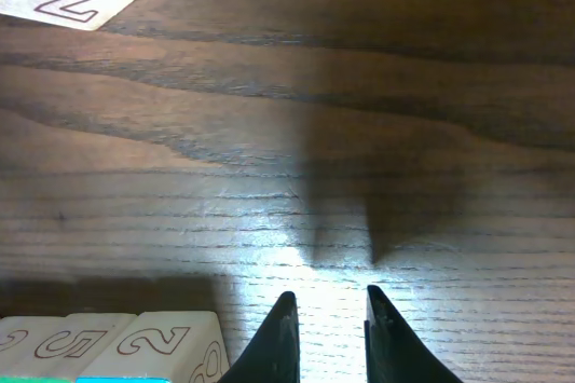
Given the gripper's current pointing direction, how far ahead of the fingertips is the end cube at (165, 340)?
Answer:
0.7 cm
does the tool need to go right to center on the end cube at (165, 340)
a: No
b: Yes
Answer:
a
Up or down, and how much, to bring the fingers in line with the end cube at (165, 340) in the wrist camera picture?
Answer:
1.6 cm down
